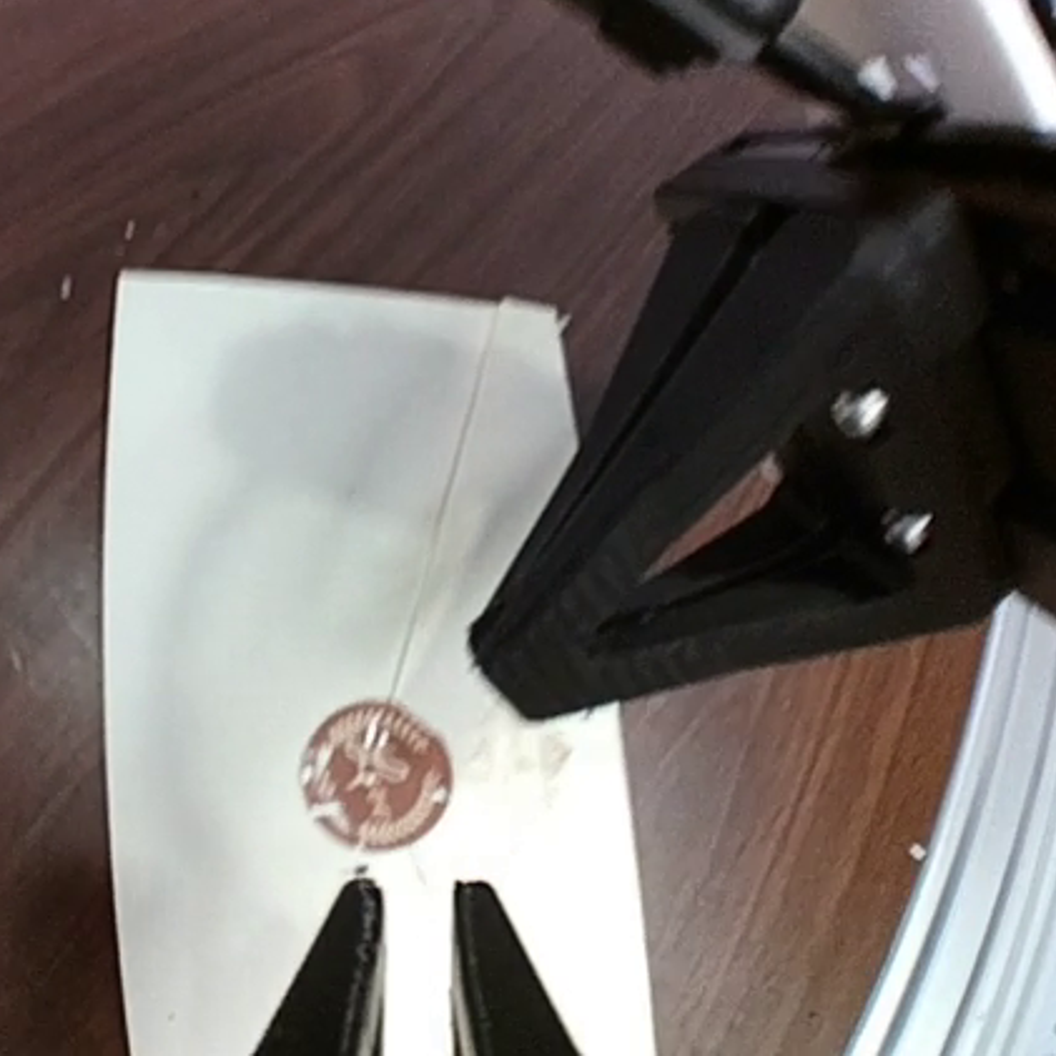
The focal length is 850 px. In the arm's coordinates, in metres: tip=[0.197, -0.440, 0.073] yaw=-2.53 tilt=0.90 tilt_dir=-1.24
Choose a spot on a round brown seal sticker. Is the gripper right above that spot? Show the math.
Round brown seal sticker: at (374, 768)
Where the gripper would land: (309, 888)
Offset right in the image ≈ 0.013 m
Offset up in the image ≈ 0.024 m
Image right, in the arm's axes = (cos(yaw), sin(yaw)) = (cos(-2.53), sin(-2.53)) = (-0.819, -0.574)
Image up, in the arm's axes = (-sin(yaw), cos(yaw)) = (0.574, -0.819)
Move = offset right × image right + offset up × image up = 0.013 × (-0.819, -0.574) + 0.024 × (0.574, -0.819) = (0.003, -0.027) m
New position = tip + move = (0.197, -0.440) + (0.003, -0.027) = (0.200, -0.467) m
Length of the move = √(0.003² + (-0.027)²) = 0.027 m
Lined up (within 0.02 m)? 0.027 ≥ 0.02, so no
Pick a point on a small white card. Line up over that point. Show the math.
Small white card: at (334, 460)
Where the gripper would land: (309, 888)
Offset right in the image ≈ 0.002 m
Offset up in the image ≈ 0.090 m
Image right, in the arm's axes = (cos(yaw), sin(yaw)) = (cos(-2.53), sin(-2.53)) = (-0.819, -0.574)
Image up, in the arm's axes = (-sin(yaw), cos(yaw)) = (0.574, -0.819)
Move = offset right × image right + offset up × image up = 0.002 × (-0.819, -0.574) + 0.090 × (0.574, -0.819) = (0.050, -0.075) m
New position = tip + move = (0.197, -0.440) + (0.050, -0.075) = (0.247, -0.515) m
Length of the move = √(0.050² + (-0.075)²) = 0.090 m
Already lined up (within 0.02 m)? 0.090 ≥ 0.02, so no
